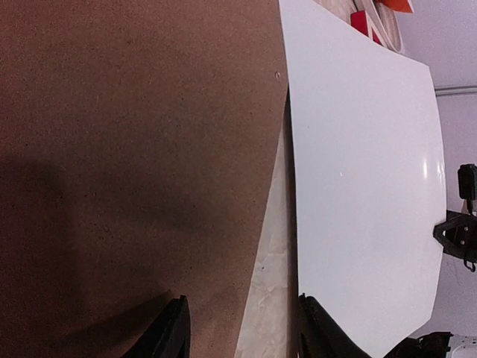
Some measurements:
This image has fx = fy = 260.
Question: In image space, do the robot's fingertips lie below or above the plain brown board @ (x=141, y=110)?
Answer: Below.

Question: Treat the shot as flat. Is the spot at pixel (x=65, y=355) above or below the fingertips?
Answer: Below.

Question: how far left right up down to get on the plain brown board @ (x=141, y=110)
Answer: Left: 3.8 cm, then up: 7.0 cm.

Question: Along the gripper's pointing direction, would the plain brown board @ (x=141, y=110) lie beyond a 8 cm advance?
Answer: No.

